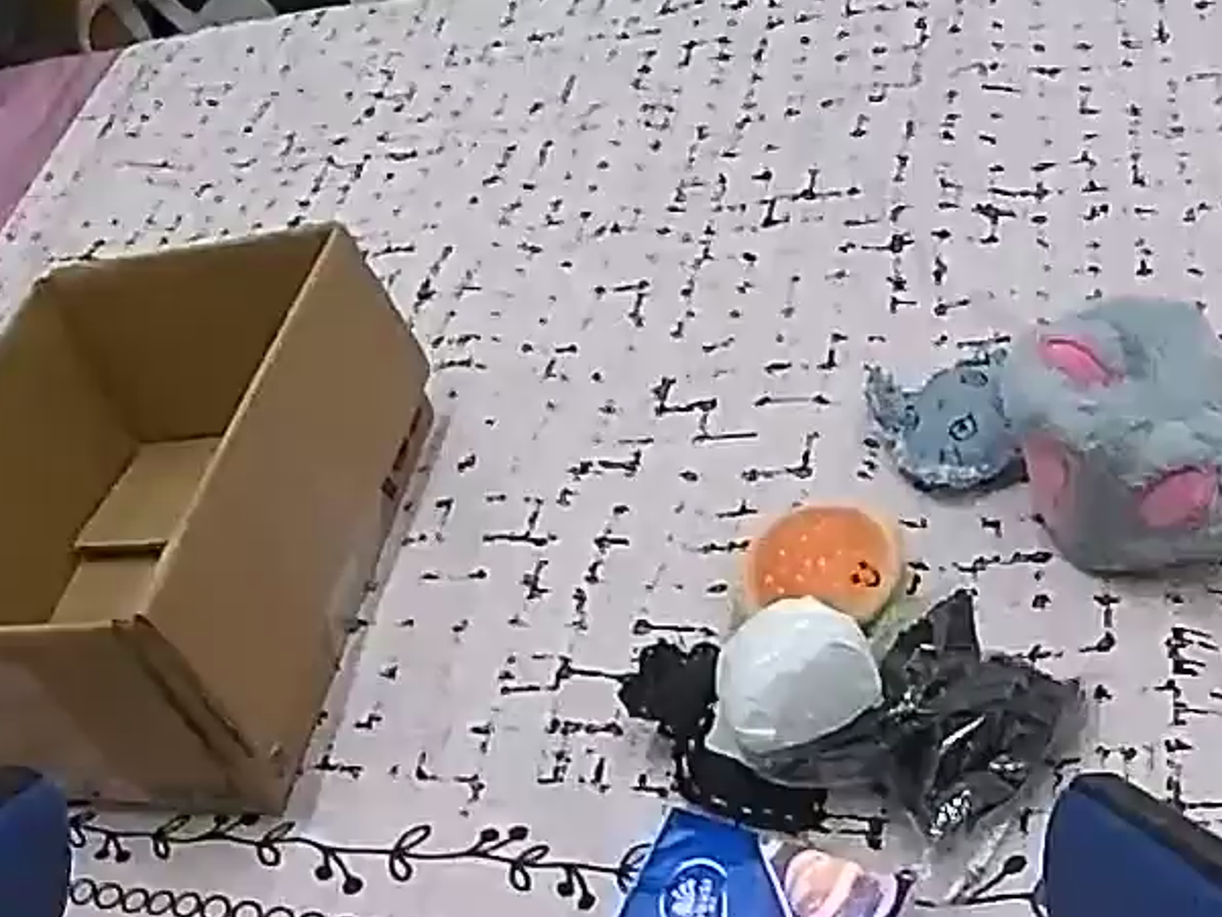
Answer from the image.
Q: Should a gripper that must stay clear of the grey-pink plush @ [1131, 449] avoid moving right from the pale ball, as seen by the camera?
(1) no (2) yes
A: 2
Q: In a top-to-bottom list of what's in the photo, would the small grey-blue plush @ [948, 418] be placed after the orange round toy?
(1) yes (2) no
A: 2
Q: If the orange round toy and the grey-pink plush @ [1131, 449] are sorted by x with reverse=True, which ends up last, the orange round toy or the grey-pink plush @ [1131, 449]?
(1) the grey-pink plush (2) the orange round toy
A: 2
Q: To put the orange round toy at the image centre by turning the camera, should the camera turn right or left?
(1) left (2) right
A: 2
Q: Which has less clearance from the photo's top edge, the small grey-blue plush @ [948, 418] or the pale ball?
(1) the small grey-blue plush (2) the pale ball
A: 1
